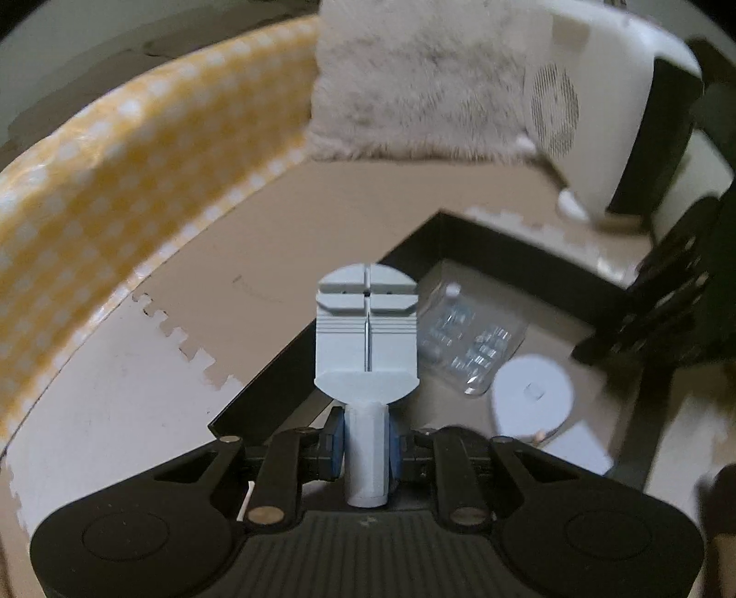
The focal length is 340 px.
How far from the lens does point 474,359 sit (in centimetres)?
21.6

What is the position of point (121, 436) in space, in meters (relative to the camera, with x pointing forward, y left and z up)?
(0.224, 0.205, -0.084)

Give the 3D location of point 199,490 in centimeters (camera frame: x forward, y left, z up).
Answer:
(6.5, 3.8, -3.5)

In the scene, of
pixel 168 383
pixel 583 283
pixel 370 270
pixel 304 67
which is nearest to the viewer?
pixel 370 270

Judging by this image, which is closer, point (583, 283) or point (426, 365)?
point (583, 283)

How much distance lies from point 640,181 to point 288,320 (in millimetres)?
343

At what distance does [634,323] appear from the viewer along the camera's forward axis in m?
0.149

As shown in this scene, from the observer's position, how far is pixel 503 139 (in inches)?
14.41

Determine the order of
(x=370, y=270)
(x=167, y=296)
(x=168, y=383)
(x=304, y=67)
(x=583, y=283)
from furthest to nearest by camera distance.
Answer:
(x=304, y=67) → (x=167, y=296) → (x=168, y=383) → (x=583, y=283) → (x=370, y=270)

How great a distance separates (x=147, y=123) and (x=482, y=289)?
0.357 meters

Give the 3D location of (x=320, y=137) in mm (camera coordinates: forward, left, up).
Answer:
(435, 67, 287)

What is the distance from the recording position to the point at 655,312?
0.129 metres

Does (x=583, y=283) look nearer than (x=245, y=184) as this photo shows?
Yes

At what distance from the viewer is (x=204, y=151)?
0.330m

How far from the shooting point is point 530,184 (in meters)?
0.353

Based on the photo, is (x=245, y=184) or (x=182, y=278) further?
(x=245, y=184)

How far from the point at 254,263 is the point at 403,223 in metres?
0.153

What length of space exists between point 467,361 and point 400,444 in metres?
0.123

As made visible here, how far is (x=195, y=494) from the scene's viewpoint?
63 mm

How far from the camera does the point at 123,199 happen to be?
0.274 metres

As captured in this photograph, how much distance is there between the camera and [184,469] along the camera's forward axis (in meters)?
0.079

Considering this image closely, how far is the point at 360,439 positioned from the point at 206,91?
386 mm
